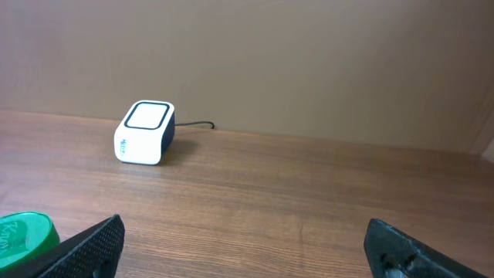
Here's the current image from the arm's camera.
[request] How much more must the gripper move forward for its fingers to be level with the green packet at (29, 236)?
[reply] 81 mm
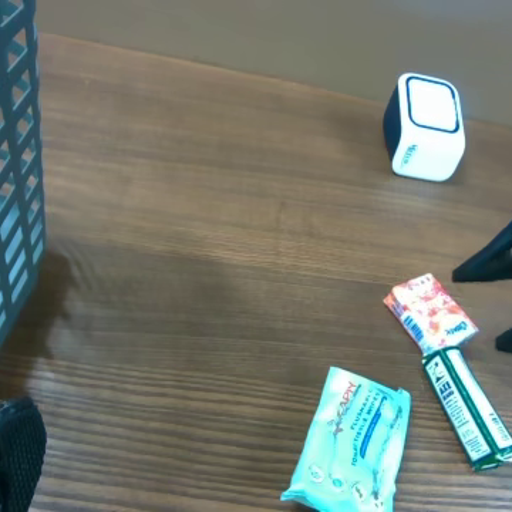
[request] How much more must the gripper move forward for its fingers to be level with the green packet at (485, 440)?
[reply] 186 mm
